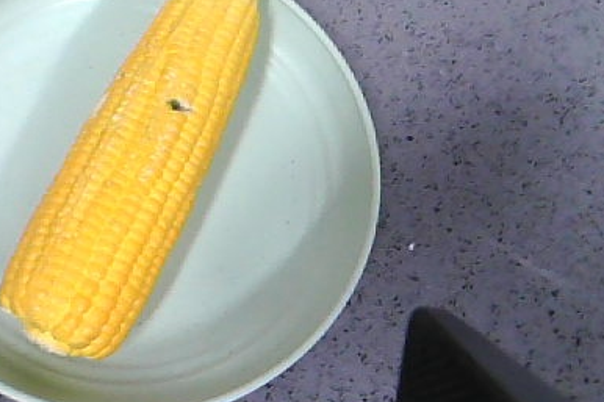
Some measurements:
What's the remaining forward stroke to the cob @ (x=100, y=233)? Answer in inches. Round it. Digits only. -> 5
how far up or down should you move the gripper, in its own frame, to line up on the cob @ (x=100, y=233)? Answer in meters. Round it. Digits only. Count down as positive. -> 0.04
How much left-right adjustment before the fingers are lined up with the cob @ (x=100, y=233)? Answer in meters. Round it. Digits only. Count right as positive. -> -0.03
